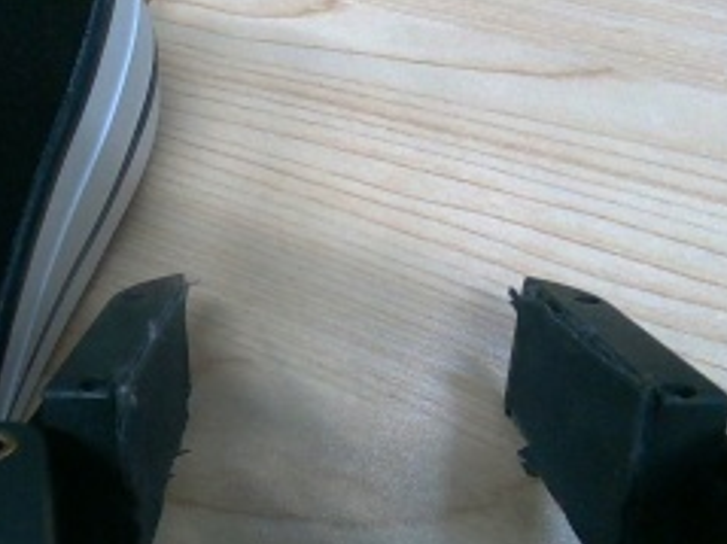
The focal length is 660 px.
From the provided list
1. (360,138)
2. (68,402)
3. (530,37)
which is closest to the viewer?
(68,402)

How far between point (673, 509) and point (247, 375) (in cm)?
6.4

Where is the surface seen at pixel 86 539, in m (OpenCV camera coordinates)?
(-0.029, 0.028, 0.064)

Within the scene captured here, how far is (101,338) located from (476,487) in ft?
0.204

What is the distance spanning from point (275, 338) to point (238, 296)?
0.035ft

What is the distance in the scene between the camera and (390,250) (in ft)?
0.413

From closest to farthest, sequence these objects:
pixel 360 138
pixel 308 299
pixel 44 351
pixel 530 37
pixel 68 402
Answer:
pixel 68 402, pixel 44 351, pixel 308 299, pixel 360 138, pixel 530 37

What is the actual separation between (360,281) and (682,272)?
2.36 inches

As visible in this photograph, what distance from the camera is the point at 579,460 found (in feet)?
0.258

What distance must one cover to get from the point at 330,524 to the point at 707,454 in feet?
0.172

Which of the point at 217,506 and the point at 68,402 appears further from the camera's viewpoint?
the point at 217,506

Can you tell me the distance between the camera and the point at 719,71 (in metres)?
0.161

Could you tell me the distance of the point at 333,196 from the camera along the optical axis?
13.1 cm

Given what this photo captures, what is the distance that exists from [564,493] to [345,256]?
0.059m

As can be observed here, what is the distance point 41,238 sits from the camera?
83 millimetres

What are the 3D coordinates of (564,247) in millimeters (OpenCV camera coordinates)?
(37, -4, 130)

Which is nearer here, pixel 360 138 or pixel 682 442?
pixel 682 442

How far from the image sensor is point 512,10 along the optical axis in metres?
0.167

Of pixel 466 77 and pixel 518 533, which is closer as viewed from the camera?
pixel 518 533

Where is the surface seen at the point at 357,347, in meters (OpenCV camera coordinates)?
(-0.001, 0.013, 0.114)

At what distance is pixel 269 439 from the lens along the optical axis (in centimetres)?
10.4

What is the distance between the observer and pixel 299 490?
10.0 cm

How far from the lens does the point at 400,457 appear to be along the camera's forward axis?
0.105 m
